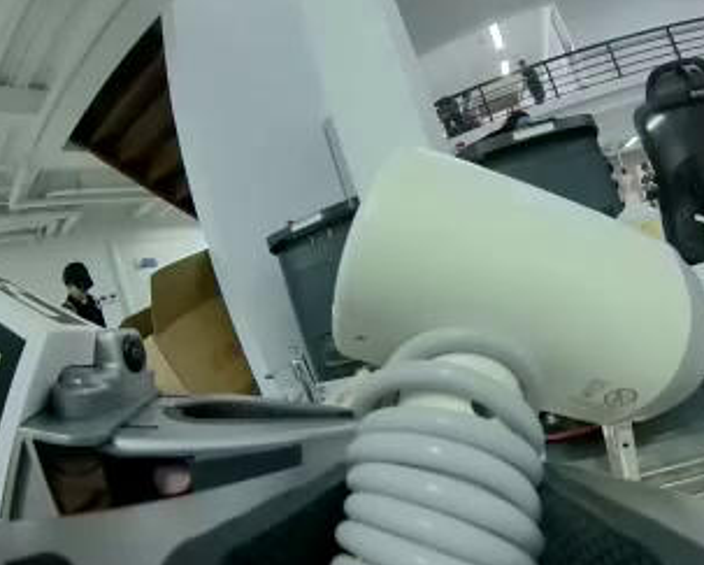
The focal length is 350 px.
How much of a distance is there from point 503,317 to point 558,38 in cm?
727.5

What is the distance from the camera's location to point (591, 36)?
4.43 meters

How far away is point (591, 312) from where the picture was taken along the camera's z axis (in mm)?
83

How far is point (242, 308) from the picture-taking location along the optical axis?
1.48 m

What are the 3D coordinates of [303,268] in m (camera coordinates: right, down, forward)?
(-0.190, -0.054, 1.387)

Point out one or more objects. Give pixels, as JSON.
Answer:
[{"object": "coiled grey cord", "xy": [440, 501]}]

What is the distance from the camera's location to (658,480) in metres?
0.68

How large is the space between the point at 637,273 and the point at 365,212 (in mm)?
83

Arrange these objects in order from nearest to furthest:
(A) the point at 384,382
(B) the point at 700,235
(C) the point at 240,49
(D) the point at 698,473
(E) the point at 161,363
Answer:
(A) the point at 384,382 < (D) the point at 698,473 < (B) the point at 700,235 < (E) the point at 161,363 < (C) the point at 240,49

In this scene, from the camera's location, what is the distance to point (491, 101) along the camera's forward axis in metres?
5.41

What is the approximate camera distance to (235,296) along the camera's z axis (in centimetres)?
148.6

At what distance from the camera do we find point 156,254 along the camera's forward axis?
3.97m

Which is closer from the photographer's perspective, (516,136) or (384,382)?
(384,382)

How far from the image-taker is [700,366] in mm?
77

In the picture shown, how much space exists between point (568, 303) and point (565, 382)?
0.03 m

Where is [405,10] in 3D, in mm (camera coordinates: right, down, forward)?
(649, -4467, 4932)

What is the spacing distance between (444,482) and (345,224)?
1220 mm

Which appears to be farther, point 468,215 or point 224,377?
point 224,377
